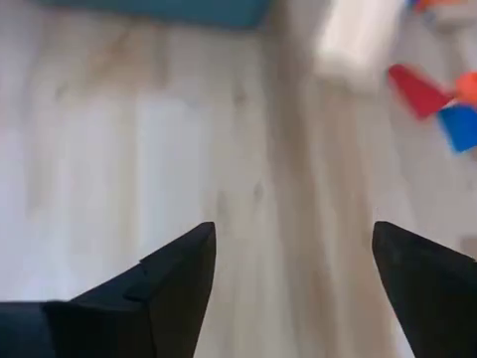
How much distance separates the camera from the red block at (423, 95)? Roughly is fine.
Approx. 30 cm.
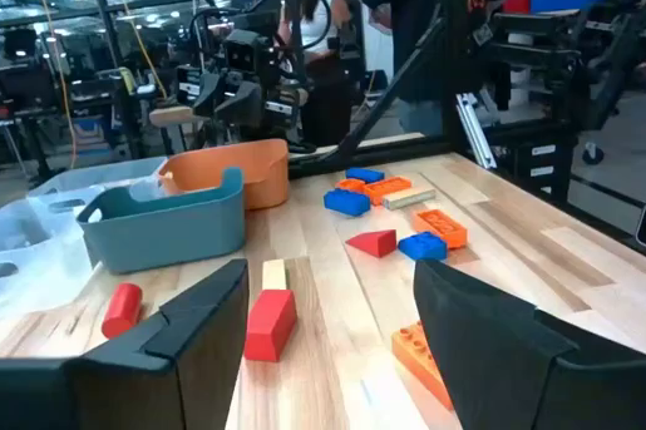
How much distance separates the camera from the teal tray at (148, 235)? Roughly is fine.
Approx. 48 cm.
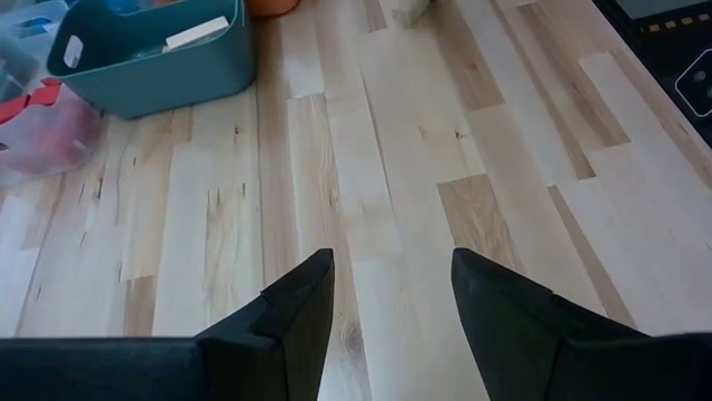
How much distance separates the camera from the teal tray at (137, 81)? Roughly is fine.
Approx. 37 cm.
